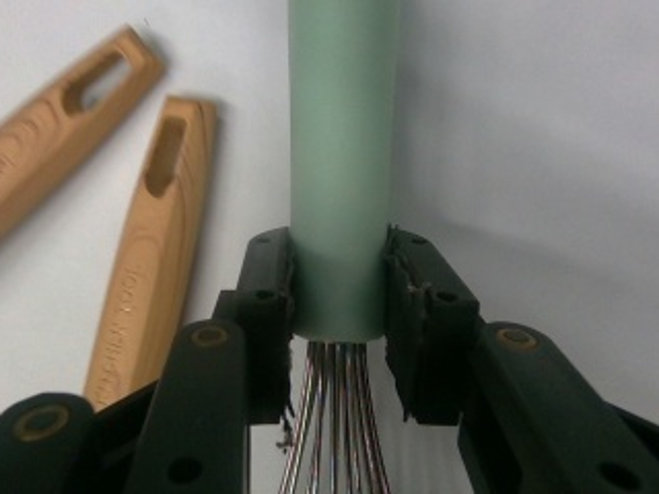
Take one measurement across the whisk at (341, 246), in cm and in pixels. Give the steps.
Physical size: about 1.8 cm
Edge pixels: (295, 246), (381, 247)
Size in the image = sqrt((381 - 295)^2 + (247 - 246)^2) = 86 px
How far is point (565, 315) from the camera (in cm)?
11.3
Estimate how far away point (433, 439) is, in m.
0.120
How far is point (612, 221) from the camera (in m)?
0.111
